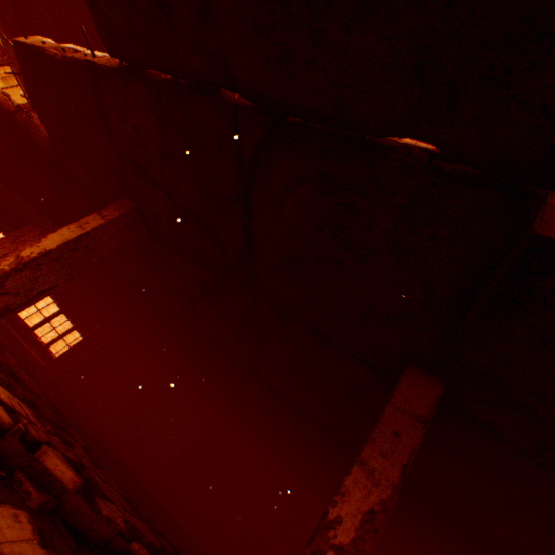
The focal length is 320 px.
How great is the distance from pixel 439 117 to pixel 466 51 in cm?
35

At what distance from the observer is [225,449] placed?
32.5 feet

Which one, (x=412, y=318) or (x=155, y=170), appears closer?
(x=412, y=318)

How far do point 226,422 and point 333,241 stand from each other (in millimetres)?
9196

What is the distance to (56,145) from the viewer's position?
20.4 ft

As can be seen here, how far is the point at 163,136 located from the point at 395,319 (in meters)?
3.26

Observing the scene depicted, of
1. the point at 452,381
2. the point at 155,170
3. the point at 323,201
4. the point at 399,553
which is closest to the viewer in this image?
the point at 323,201

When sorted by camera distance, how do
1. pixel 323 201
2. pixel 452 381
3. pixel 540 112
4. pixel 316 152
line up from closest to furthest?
pixel 540 112 → pixel 316 152 → pixel 323 201 → pixel 452 381

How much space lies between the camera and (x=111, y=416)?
35.0ft

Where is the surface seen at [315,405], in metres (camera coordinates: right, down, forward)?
(0.66, 2.18, 5.47)

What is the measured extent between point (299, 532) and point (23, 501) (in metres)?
7.97

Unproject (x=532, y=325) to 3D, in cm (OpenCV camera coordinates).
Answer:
(159, 30, 195)

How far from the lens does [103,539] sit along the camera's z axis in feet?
9.90

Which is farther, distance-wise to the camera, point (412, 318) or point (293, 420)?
point (293, 420)

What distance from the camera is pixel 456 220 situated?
223 centimetres

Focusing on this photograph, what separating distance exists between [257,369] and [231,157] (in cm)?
423

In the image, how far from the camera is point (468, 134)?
1821mm

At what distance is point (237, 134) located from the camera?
120 inches

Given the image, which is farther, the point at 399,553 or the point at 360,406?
the point at 399,553

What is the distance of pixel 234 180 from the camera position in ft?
11.2

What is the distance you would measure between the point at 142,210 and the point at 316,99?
12.7ft

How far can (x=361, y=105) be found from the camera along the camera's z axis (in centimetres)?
211

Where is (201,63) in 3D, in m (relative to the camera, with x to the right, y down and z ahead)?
(-0.64, -1.83, 2.80)
